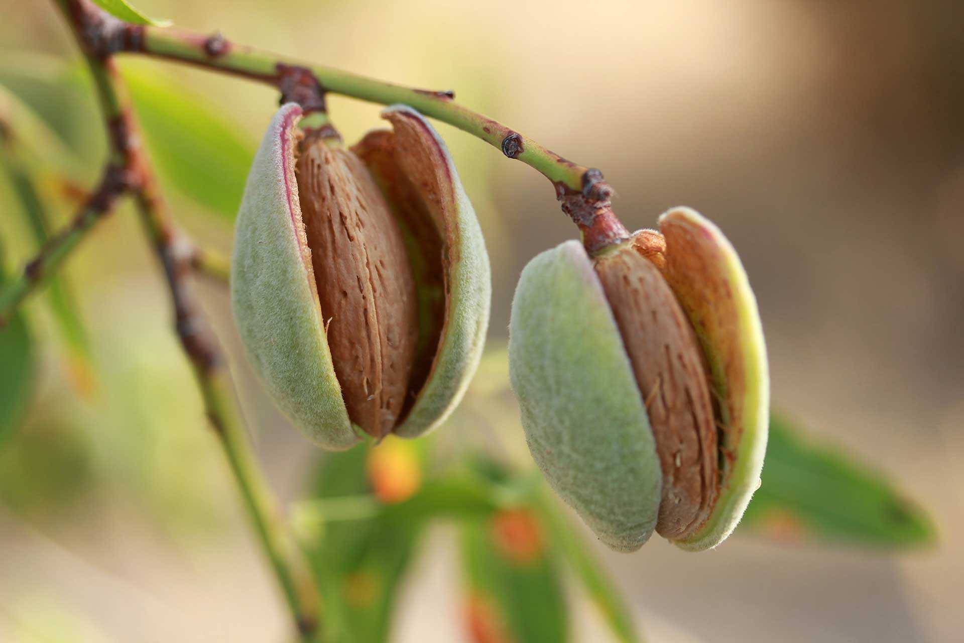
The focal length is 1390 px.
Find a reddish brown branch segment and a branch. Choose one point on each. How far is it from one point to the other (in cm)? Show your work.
Reddish brown branch segment: at (593, 212), depth ≈ 13.4 cm
Branch: at (348, 85), depth ≈ 14.3 cm
Offset across the image ≈ 2.8 cm
Depth offset = 14.3 − 13.4 = 0.9 cm
Distance = √(offset across the image² + depth offset²) = √(2.8² + 0.9²) = 2.9 cm
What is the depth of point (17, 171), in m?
0.212
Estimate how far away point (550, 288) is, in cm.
12.9
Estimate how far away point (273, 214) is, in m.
0.134
